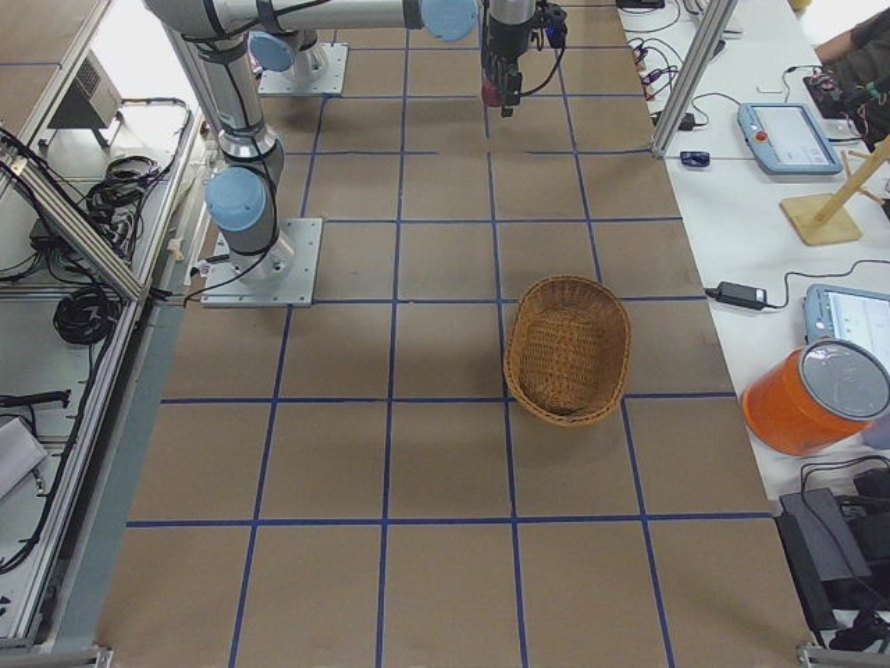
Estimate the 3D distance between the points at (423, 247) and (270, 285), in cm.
37.3
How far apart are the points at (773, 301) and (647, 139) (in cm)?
54.4
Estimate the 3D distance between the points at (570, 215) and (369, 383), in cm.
66.6
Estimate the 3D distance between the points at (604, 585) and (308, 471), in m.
0.577
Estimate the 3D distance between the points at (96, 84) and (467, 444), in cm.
232.4
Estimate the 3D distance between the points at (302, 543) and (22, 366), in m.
1.568
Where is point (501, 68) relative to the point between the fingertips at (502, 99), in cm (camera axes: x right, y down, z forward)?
-1.2, -1.6, -8.6
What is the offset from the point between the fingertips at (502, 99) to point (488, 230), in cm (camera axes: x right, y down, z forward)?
-0.3, 20.3, 28.0
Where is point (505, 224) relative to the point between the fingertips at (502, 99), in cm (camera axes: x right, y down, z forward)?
4.0, 18.6, 29.4
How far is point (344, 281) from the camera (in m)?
1.214
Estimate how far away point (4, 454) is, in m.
1.630
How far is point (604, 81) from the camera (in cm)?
157.2
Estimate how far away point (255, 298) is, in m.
1.177
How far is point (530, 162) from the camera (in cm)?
139.8
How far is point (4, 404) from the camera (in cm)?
175.2
